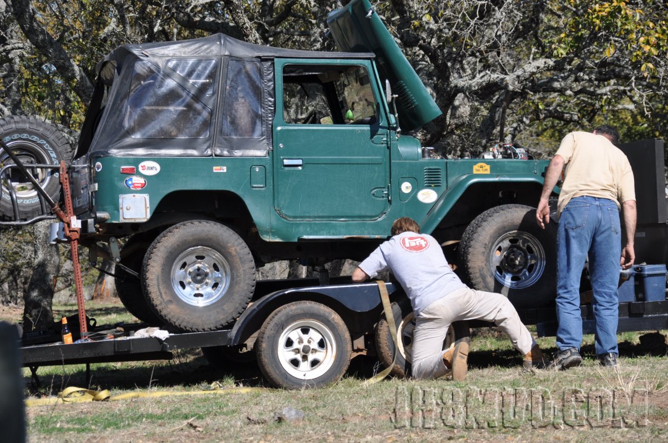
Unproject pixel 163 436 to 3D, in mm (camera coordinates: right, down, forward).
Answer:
(-1032, 1304, 9734)

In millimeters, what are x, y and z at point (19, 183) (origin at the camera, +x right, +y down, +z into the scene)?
(-2671, -321, 13609)

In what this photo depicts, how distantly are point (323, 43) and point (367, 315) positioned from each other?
310 inches

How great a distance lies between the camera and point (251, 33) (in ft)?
72.3

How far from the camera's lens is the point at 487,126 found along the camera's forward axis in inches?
954

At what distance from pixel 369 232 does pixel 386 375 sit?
1.38m

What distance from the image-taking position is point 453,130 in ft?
75.2

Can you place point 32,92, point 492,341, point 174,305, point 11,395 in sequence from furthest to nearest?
point 32,92 > point 492,341 > point 174,305 > point 11,395

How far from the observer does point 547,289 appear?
14.4 meters

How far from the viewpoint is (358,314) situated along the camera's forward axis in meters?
13.9

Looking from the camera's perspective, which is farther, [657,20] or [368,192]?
[657,20]

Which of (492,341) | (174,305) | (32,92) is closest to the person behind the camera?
(174,305)

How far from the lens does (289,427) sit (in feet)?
32.8

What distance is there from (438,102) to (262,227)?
8.44 metres

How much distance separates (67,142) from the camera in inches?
550

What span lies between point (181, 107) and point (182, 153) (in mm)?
477

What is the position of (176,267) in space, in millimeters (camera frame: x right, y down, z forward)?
(-1273, 370, 12984)

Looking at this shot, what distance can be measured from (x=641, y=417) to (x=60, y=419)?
3.88 meters

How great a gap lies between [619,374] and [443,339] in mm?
1760

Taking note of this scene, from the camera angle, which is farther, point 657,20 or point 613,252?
point 657,20

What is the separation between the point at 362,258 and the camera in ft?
50.4

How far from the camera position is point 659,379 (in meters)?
12.0

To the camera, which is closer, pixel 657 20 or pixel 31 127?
pixel 31 127
